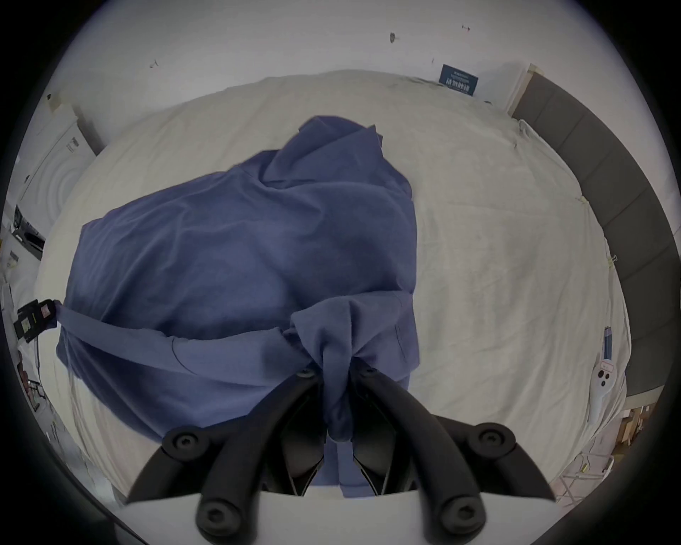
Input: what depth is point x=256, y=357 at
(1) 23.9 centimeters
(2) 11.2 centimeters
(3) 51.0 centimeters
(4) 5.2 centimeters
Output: (2)
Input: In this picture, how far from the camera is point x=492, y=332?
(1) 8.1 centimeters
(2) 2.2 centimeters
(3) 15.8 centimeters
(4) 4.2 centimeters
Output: (3)
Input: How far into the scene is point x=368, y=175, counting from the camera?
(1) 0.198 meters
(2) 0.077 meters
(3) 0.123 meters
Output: (1)
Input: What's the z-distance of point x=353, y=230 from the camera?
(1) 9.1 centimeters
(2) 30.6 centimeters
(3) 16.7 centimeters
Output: (3)
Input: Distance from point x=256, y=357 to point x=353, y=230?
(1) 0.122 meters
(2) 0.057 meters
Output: (1)
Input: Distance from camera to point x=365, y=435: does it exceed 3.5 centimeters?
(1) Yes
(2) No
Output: (1)
